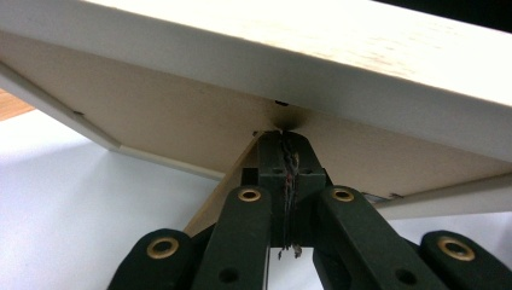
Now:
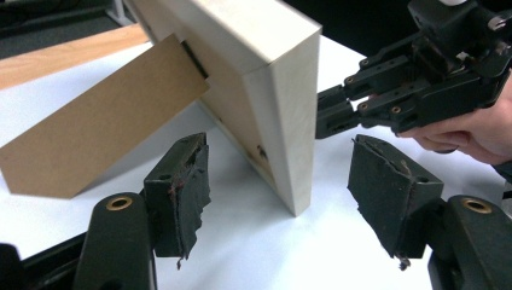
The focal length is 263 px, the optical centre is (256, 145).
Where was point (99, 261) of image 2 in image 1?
on the gripper
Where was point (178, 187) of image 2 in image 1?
on the gripper
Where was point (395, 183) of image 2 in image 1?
on the gripper
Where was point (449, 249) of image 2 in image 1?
on the gripper
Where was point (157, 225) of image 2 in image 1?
on the gripper
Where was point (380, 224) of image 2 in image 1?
on the gripper
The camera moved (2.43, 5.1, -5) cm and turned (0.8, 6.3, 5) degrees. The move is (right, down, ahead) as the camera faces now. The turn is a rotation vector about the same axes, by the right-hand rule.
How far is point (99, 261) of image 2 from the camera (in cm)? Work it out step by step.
Same point in image 1: it moves with the camera, so can't triangulate
Depth by eye ≈ 5.1 cm
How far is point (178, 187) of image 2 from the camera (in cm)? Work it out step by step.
Same point in image 1: it moves with the camera, so can't triangulate
Depth by eye ≈ 7.3 cm
